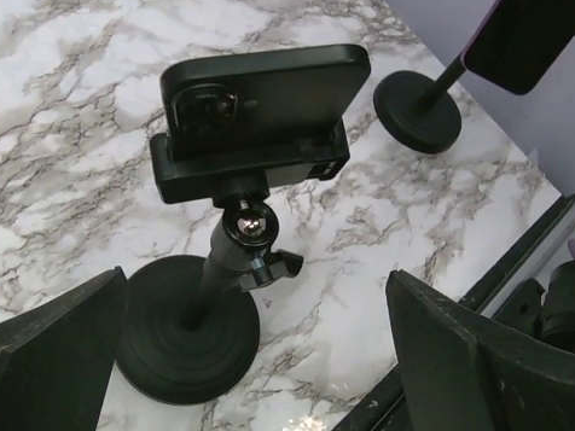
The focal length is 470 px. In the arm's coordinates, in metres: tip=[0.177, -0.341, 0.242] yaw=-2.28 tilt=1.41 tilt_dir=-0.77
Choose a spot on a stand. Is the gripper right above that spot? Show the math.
Stand: pixel (191, 336)
Where the gripper would land: (158, 397)
Gap right in the image ≈ 0.017 m
Gap up in the image ≈ 0.042 m
Image right, in the arm's axes = (cos(yaw), sin(yaw)) = (cos(-2.28), sin(-2.28)) = (-0.651, -0.759)
Image up, in the arm's axes = (-sin(yaw), cos(yaw)) = (0.759, -0.651)
Move = gap right * image right + gap up * image up = 0.017 * (-0.651, -0.759) + 0.042 * (0.759, -0.651) = (0.021, -0.040) m
New position = tip + move = (0.177, -0.341) + (0.021, -0.040) = (0.198, -0.381) m
Distance to move = sqrt(0.021^2 + (-0.040)^2) = 0.045 m
Lined up (within 0.02 m)? 0.045 >= 0.02, so no
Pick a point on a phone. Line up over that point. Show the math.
Phone: pixel (244, 100)
Where the gripper would land: (158, 397)
Gap right in the image ≈ -0.010 m (measured in the arm's xy plane; from this camera angle, the point appears right of the landing spot)
Gap up in the image ≈ 0.060 m
Image right, in the arm's axes = (cos(yaw), sin(yaw)) = (cos(-2.28), sin(-2.28)) = (-0.651, -0.759)
Image up, in the arm's axes = (-sin(yaw), cos(yaw)) = (0.759, -0.651)
Move = gap right * image right + gap up * image up = -0.010 * (-0.651, -0.759) + 0.060 * (0.759, -0.651) = (0.052, -0.031) m
New position = tip + move = (0.177, -0.341) + (0.052, -0.031) = (0.229, -0.372) m
Distance to move = sqrt(0.052^2 + (-0.031)^2) = 0.061 m
Lined up to begin with (within 0.02 m)? 0.061 >= 0.02, so no
